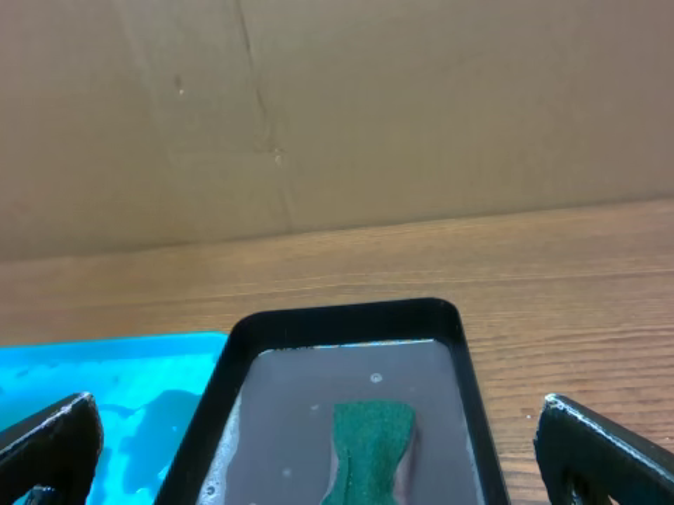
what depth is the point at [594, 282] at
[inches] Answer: 17.1 in
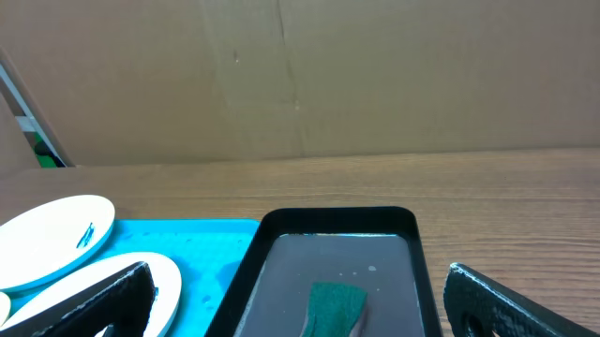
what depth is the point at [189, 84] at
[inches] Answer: 25.3 in
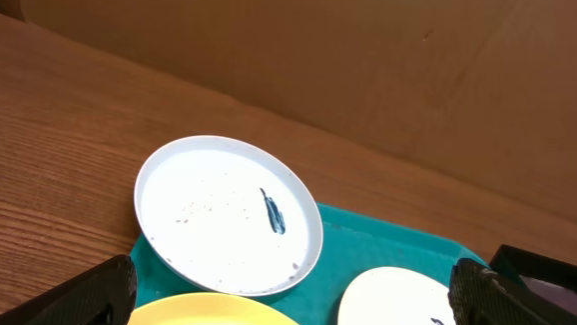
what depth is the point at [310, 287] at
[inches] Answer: 11.8 in
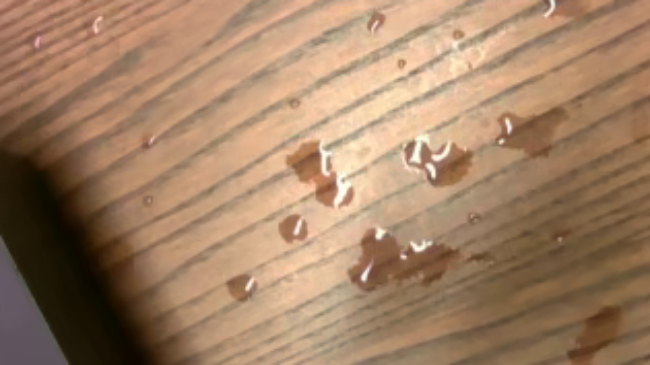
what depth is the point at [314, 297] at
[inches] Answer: 8.6 in
